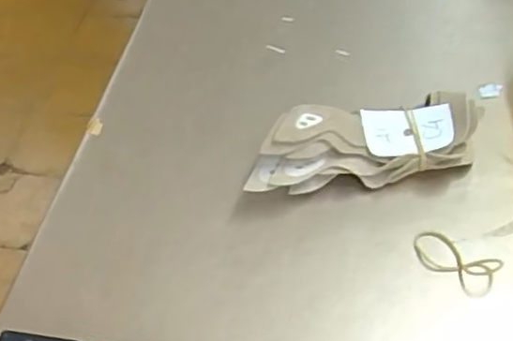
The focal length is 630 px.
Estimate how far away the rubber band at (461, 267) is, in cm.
35.0
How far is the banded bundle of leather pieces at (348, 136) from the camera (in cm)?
38.2
